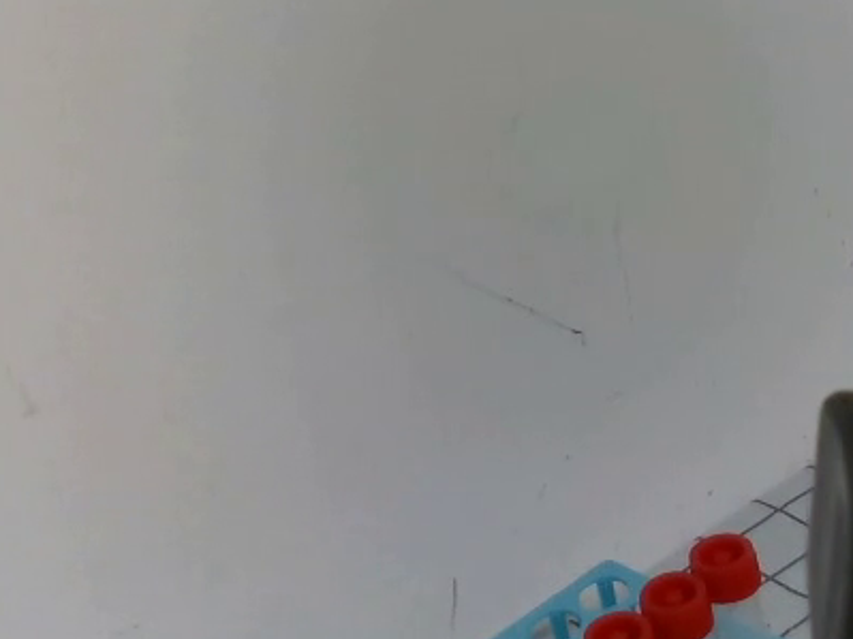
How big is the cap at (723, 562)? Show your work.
Physical span ≈ 2.9 cm
Opposite edges: (716, 534), (733, 600)
Span in pixels = √((733 − 716)² + (600 − 534)²) = 68 px
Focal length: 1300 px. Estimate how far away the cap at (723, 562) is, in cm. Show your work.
Distance = focal length × physical span ÷ span in pixels = 1300 × 2.9 ÷ 68 = 55.4 cm
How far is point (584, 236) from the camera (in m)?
0.68
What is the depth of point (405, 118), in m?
0.61
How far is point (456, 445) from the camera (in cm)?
65.0
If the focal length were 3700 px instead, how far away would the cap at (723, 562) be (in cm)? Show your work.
Distance = focal length × physical span ÷ span in pixels = 3700 × 2.9 ÷ 68 = 157.8 cm
